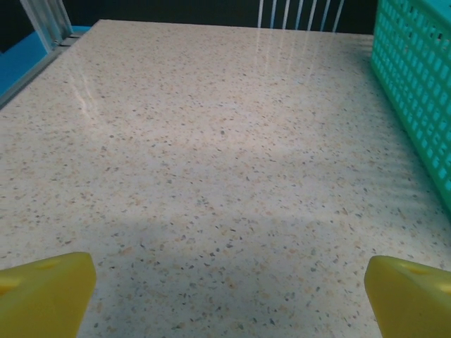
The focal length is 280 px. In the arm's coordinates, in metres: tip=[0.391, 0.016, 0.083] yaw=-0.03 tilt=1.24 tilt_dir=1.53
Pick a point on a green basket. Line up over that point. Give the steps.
Green basket: pixel (411, 58)
Where the gripper would land: (225, 326)
Error right in the image ≈ 0.148 m
Error up in the image ≈ 0.180 m
Image right, in the arm's axes = (cos(yaw), sin(yaw)) = (cos(-0.03), sin(-0.03)) = (1.000, -0.030)
Image up, in the arm's axes = (-sin(yaw), cos(yaw)) = (0.030, 1.000)
Move = error right * image right + error up * image up = 0.148 * (1.000, -0.030) + 0.180 * (0.030, 1.000) = (0.153, 0.176) m
New position = tip + move = (0.391, 0.016) + (0.153, 0.176) = (0.544, 0.192) m
Distance to move = sqrt(0.153^2 + 0.176^2) = 0.233 m
Lined up to begin with (within 0.02 m)? 0.233 >= 0.02, so no
